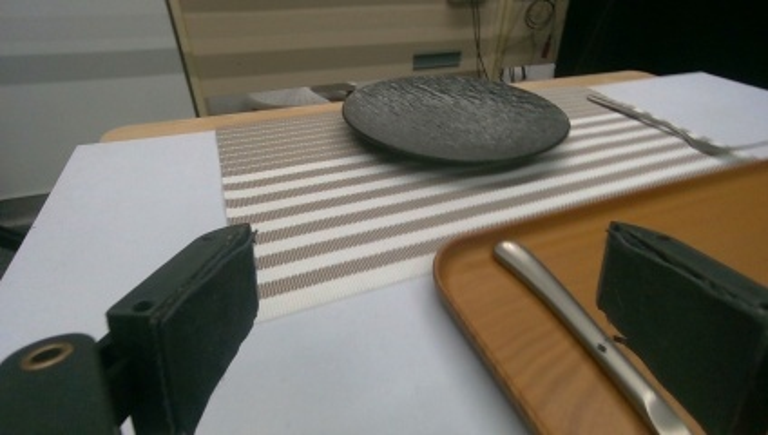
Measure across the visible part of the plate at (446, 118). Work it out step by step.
Physical span ~ 19.9 cm
Edge pixels: (346, 119), (567, 119)
Span in pixels = 567 - 346 = 221 px
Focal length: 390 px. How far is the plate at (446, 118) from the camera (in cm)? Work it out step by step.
Depth = focal length * physical span / span in pixels = 390 * 19.9 / 221 = 35.1 cm
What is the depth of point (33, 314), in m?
0.190
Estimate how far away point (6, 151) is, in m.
1.129
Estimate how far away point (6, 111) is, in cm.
107.8
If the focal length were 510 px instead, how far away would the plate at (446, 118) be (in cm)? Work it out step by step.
Depth = focal length * physical span / span in pixels = 510 * 19.9 / 221 = 45.9 cm
